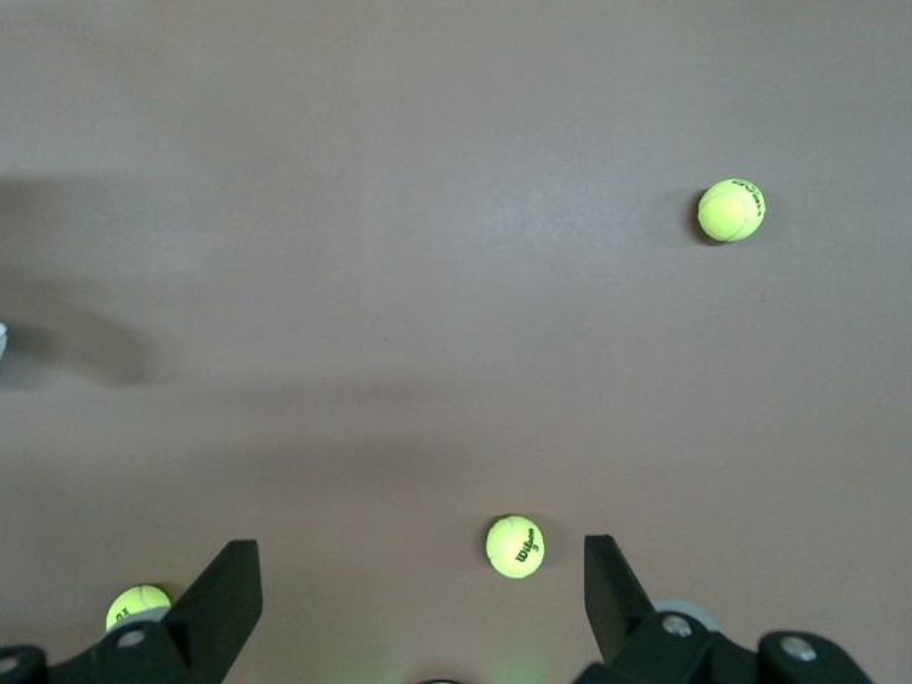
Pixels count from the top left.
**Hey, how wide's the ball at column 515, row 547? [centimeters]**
roughly 7 cm

